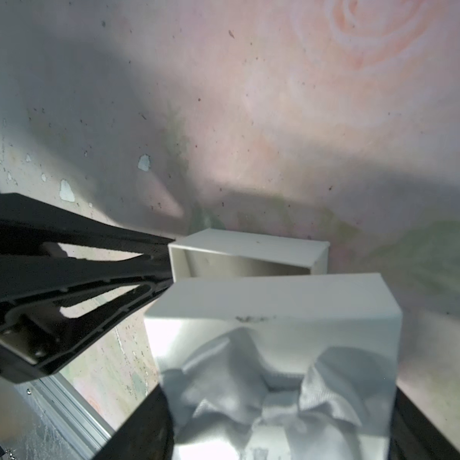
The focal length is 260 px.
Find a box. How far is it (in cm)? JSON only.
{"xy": [258, 344], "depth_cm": 6.7}
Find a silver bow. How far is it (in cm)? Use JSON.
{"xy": [330, 404], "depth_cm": 6.6}
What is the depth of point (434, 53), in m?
0.090
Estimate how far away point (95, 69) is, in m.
0.162
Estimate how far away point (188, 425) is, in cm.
7.5
